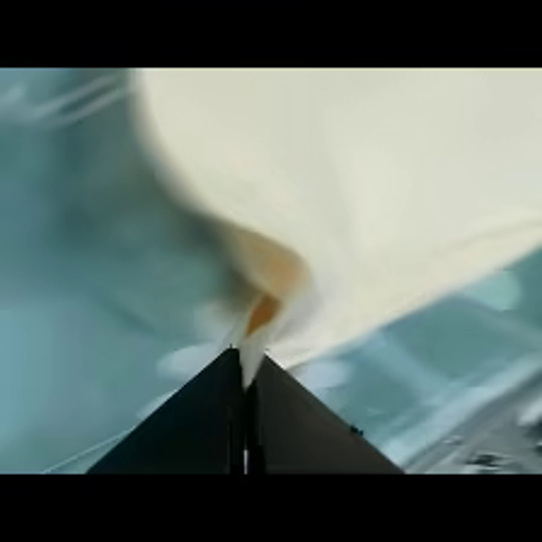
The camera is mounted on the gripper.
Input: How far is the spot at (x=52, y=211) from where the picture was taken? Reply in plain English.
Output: Estimated at 0.143 m.
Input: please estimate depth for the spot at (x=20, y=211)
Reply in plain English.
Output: Depth: 0.138 m.
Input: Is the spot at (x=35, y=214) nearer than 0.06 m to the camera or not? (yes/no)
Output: No
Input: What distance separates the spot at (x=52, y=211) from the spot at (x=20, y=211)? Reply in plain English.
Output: ~0.007 m
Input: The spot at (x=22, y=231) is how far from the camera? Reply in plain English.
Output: Looks like 0.141 m.
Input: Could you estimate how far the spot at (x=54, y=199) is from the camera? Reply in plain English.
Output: Close to 0.141 m.
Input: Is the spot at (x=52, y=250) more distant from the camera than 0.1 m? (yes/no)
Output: Yes
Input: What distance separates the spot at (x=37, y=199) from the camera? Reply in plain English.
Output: Estimated at 0.139 m.
